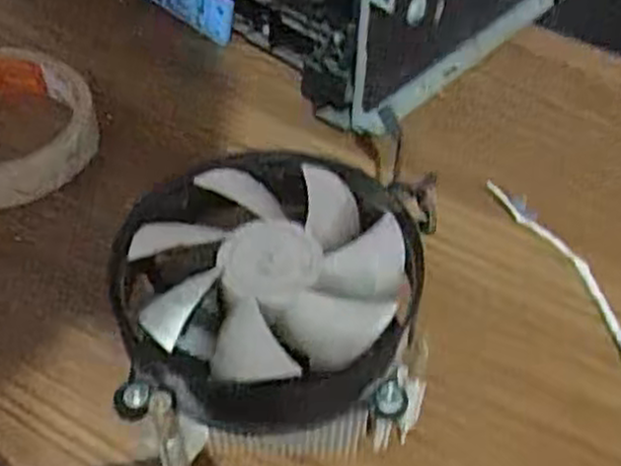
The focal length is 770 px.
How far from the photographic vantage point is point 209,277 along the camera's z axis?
0.236 m

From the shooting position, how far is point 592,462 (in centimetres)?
26.5

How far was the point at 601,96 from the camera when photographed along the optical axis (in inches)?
15.73

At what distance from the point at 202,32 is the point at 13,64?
0.344 ft

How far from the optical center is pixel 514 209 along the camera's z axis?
1.102 ft

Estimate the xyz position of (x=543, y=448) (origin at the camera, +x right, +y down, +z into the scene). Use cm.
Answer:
(8.3, 7.7, 27.0)

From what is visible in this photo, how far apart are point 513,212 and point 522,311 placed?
0.050 m

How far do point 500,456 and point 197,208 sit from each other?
0.135 m

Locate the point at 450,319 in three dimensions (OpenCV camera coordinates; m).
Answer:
(0.057, 0.035, 0.310)

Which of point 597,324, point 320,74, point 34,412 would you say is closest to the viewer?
point 34,412

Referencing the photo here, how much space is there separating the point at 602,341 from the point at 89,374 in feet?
0.643

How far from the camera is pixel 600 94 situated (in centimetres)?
40.0

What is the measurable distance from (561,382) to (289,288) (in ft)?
0.406

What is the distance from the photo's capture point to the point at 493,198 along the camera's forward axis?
0.344m

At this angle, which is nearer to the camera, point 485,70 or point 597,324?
point 597,324

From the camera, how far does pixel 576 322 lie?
308 millimetres

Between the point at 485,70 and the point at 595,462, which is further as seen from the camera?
the point at 485,70

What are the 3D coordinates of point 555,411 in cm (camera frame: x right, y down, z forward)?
(9.1, 6.6, 27.9)

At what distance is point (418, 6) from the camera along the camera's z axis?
353mm

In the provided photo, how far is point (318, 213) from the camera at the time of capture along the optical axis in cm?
24.9

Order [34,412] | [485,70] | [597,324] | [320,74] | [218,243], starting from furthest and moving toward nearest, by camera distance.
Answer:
[485,70], [320,74], [597,324], [34,412], [218,243]

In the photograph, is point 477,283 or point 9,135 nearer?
point 477,283

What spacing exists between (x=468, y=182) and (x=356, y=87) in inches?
2.69
